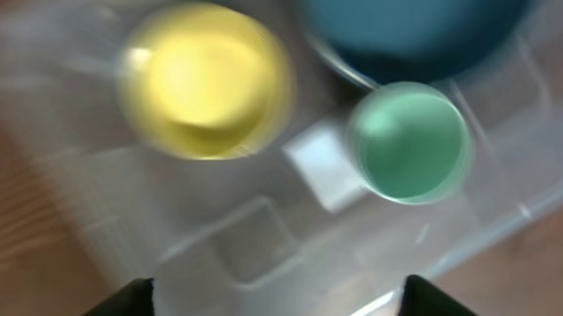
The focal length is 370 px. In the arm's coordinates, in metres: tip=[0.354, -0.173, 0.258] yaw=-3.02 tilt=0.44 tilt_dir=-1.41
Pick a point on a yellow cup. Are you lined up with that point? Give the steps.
Yellow cup: pixel (206, 95)
Going straight down, the gripper lands at: (272, 194)
Error right in the image ≈ -0.059 m
Error up in the image ≈ 0.090 m
Image right, in the arm's axes = (cos(yaw), sin(yaw)) = (cos(-3.02), sin(-3.02)) = (-0.993, -0.121)
Image up, in the arm's axes = (-sin(yaw), cos(yaw)) = (0.121, -0.993)
Move = error right × image right + error up × image up = -0.059 × (-0.993, -0.121) + 0.090 × (0.121, -0.993) = (0.069, -0.082) m
New position = tip + move = (0.354, -0.173) + (0.069, -0.082) = (0.423, -0.255) m
Length of the move = √(0.069² + (-0.082)²) = 0.107 m
Lined up (within 0.02 m)? 0.107 ≥ 0.02, so no
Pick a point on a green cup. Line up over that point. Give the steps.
Green cup: pixel (410, 145)
Going straight down, the gripper lands at: (272, 194)
Error right in the image ≈ 0.110 m
Error up in the image ≈ 0.048 m
Image right, in the arm's axes = (cos(yaw), sin(yaw)) = (cos(-3.02), sin(-3.02)) = (-0.993, -0.121)
Image up, in the arm's axes = (-sin(yaw), cos(yaw)) = (0.121, -0.993)
Move = error right × image right + error up × image up = 0.110 × (-0.993, -0.121) + 0.048 × (0.121, -0.993) = (-0.103, -0.061) m
New position = tip + move = (0.354, -0.173) + (-0.103, -0.061) = (0.251, -0.234) m
Length of the move = √((-0.103)² + (-0.061)²) = 0.120 m
Lined up before moving (within 0.02 m)? 0.120 ≥ 0.02, so no
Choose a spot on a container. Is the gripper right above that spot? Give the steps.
Container: pixel (272, 267)
Going straight down, the gripper lands at: (272, 194)
Error right in the image ≈ 0.001 m
Error up in the image ≈ -0.072 m
Image right, in the arm's axes = (cos(yaw), sin(yaw)) = (cos(-3.02), sin(-3.02)) = (-0.993, -0.121)
Image up, in the arm's axes = (-sin(yaw), cos(yaw)) = (0.121, -0.993)
Move = error right × image right + error up × image up = 0.001 × (-0.993, -0.121) + (-0.072) × (0.121, -0.993) = (-0.010, 0.071) m
New position = tip + move = (0.354, -0.173) + (-0.010, 0.071) = (0.344, -0.102) m
Length of the move = √((-0.010)² + 0.071²) = 0.072 m
Lined up (within 0.02 m)? 0.072 ≥ 0.02, so no
